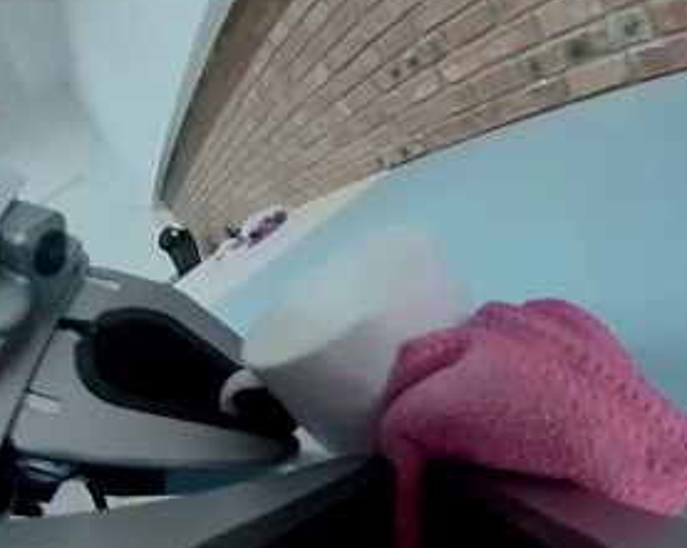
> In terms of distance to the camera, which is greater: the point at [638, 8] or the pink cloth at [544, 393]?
the point at [638, 8]
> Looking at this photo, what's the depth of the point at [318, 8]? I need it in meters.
~0.818 meters
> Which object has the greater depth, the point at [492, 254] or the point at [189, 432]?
the point at [492, 254]
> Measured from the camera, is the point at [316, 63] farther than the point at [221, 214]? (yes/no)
no
